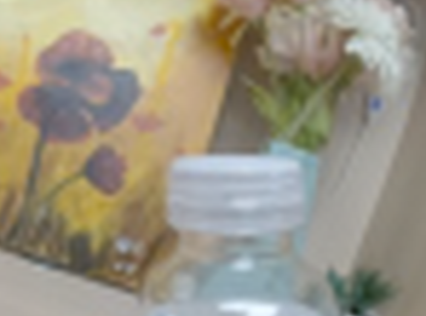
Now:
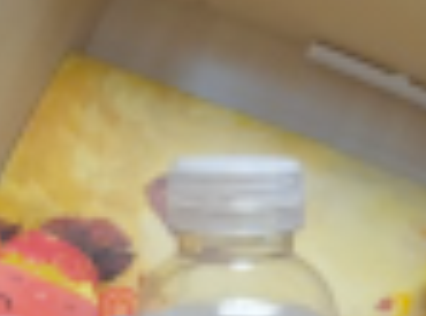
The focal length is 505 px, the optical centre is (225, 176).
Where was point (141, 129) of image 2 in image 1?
out of view
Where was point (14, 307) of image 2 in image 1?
out of view
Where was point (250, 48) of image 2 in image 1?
out of view
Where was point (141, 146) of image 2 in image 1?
out of view
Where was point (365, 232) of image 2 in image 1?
out of view
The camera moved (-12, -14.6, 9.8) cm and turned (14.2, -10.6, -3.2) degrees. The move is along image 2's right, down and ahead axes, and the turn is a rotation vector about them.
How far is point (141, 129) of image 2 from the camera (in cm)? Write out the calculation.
Match in image 1: out of view, so can't triangulate
Depth ≈ 50.8 cm
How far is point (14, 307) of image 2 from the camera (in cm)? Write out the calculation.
Match in image 1: out of view, so can't triangulate
Depth ≈ 36.1 cm
